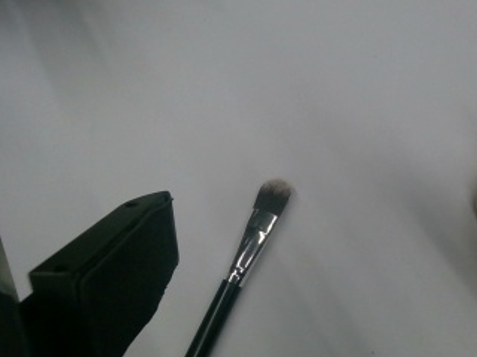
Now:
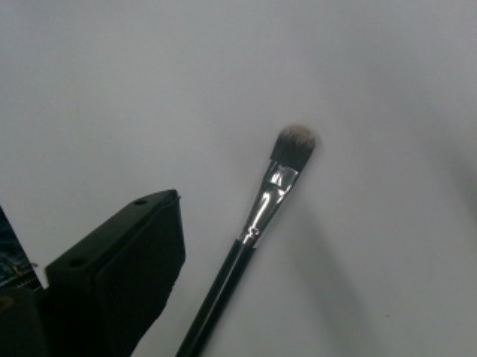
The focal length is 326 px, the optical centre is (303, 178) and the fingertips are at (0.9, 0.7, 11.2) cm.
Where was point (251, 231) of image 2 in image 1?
[236, 270]
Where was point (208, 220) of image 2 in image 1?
[197, 265]
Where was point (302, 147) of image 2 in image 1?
[279, 195]
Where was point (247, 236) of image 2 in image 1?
[232, 274]
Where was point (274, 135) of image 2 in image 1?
[255, 189]
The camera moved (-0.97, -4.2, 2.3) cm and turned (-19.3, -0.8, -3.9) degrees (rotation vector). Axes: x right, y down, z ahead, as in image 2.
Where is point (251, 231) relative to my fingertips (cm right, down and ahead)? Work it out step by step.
Match in image 1: (236, 270)
Lens distortion: small
With the camera's turn undone = (236, 270) rotated by (19.3, 0.8, 3.9) degrees = (241, 153)
Disparity in y = 153 − 231 = -78 px
Pixels from centre = 153 − 178 = -25 px
Depth = (focal length × move down − pixels from centre × move ahead) / disparity = (326 × (-4.2) − (-25) × 2.3) / (-78) = (-1369.2 − (-57.5)) / (-78) = -1311.7 / (-78) = 16.8 cm
Right of the camera = (x − centre x) × depth / focal length = (251 − 303) × 16.8 / 326 = -2.7 cm
Down from the camera = (y − centre y) × depth / focal length = (231 − 178) × 16.8 / 326 = 2.7 cm
Offset = (right, down, depth) − fingertips = (-2.7, 2.7, 16.8) − (0.9, 0.7, 11.2) = (-3.6, 2.0, 5.6) cm
Would the fingertips close on that exact spot? no
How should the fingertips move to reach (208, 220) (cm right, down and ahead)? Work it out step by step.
Match in image 1: (197, 265)
Lens distortion: small
With the camera's turn undone = (197, 265) rotated by (19.3, 0.8, 3.9) degrees = (203, 146)
Disparity in y = 146 − 220 = -74 px
Pixels from centre = 146 − 178 = -32 px
Depth = (focal length × move down − pixels from centre × move ahead) / disparity = (326 × (-4.2) − (-32) × 2.3) / (-74) = (-1369.2 − (-73.6)) / (-74) = -1295.6 / (-74) = 17.5 cm
Right of the camera = (x − centre x) × depth / focal length = (208 − 303) × 17.5 / 326 = -5.1 cm
Down from the camera = (y − centre y) × depth / focal length = (220 − 178) × 17.5 / 326 = 2.3 cm
Offset = (right, down, depth) − fingertips = (-5.1, 2.3, 17.5) − (0.9, 0.7, 11.2) = (-6.0, 1.6, 6.3) cm
Would the fingertips close on that exact spot? no
